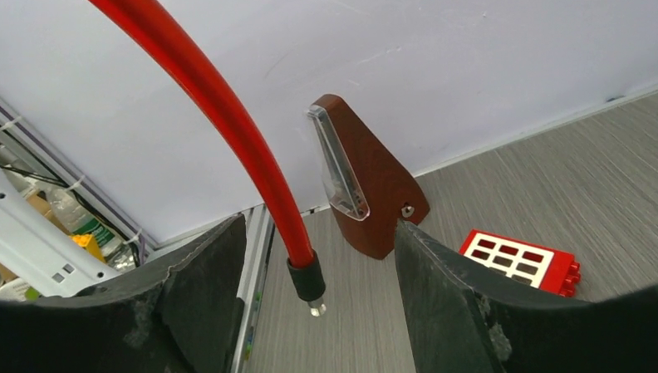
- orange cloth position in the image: Not visible
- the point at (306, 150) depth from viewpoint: 24.0 inches
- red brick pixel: (522, 258)
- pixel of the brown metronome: (369, 184)
